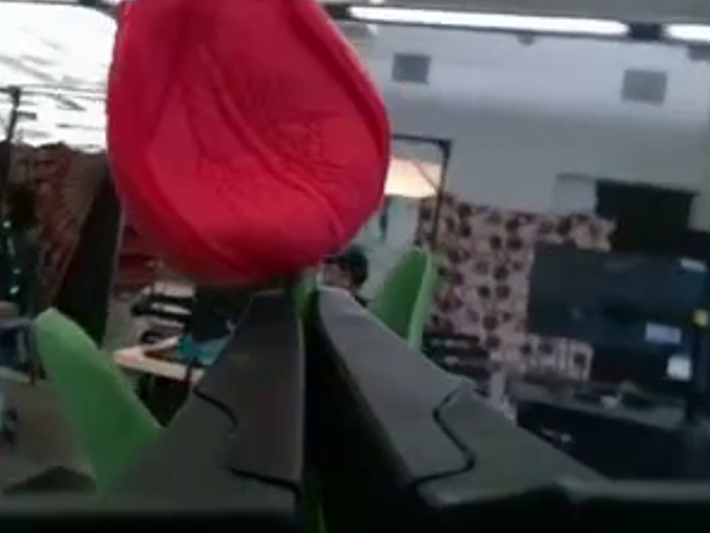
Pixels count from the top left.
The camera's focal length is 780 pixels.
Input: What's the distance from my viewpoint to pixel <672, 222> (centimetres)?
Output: 457.6
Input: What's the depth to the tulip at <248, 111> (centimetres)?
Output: 10.2
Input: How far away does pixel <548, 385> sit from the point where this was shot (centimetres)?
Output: 295.3
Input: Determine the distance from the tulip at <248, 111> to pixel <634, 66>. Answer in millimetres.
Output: 4882
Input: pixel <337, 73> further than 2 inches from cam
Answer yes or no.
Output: Yes.
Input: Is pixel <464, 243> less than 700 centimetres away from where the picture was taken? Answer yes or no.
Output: Yes.
